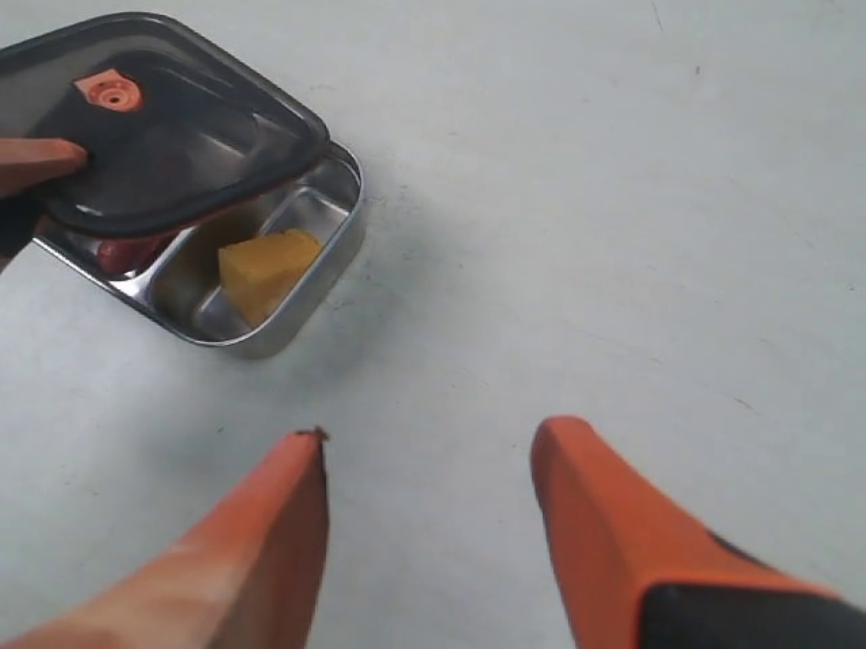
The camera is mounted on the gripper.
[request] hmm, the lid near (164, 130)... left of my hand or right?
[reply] Left
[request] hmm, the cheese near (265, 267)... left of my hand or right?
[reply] Left
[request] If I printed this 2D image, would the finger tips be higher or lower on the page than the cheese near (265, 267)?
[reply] Lower
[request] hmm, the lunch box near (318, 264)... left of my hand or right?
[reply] Left
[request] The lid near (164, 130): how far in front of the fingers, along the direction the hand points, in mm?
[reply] 208 mm
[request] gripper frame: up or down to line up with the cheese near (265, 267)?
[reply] Down
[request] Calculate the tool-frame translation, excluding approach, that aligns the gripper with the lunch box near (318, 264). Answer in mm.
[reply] 63 mm to the left and 41 mm down
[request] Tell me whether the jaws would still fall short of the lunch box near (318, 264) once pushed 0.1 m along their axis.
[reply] Yes
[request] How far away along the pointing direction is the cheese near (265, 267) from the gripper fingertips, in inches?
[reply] 11.4 in
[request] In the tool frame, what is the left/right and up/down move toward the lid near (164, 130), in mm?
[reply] 118 mm to the left and 39 mm up
